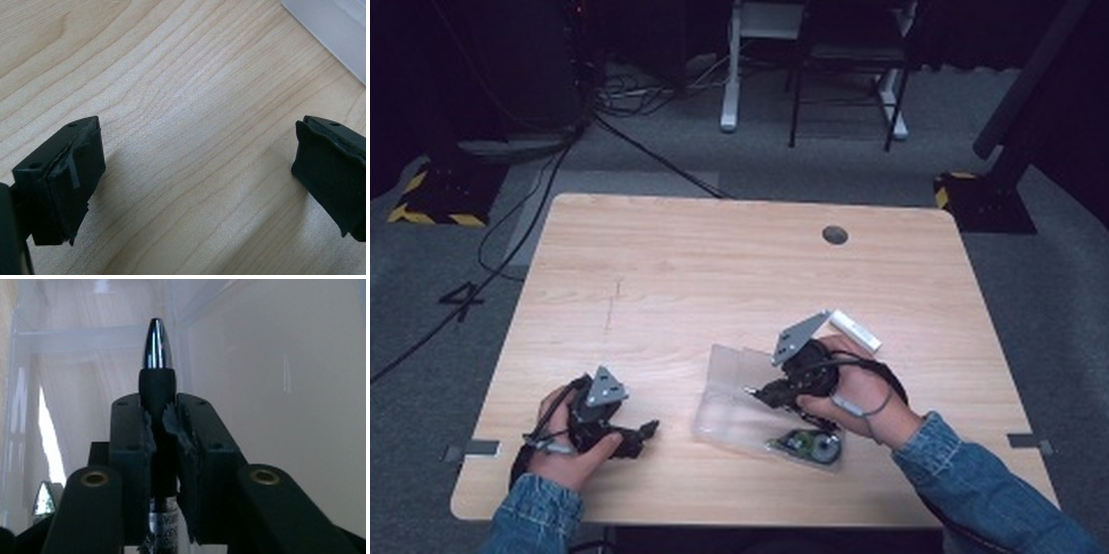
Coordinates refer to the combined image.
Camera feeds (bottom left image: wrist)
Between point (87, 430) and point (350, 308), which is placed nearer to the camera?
point (87, 430)

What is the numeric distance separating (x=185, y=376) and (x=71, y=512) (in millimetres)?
110

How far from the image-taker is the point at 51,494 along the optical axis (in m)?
0.133

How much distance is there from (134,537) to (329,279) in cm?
15.9

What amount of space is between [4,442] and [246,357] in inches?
4.66

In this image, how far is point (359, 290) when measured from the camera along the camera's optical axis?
17.6cm

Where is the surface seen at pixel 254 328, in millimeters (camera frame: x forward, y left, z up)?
(168, -33, 42)

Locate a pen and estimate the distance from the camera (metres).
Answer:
[158,357], 0.096 metres

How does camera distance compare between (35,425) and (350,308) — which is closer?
(35,425)

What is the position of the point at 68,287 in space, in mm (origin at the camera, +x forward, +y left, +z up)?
(165, 58, 66)

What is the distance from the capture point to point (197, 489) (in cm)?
7.7

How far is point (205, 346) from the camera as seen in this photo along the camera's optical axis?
0.538 feet

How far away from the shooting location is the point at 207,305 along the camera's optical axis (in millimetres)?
168

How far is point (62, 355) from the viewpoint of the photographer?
157 millimetres

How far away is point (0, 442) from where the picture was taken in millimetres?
146

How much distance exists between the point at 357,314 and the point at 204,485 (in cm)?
13.8

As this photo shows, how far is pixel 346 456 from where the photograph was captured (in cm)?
15.8
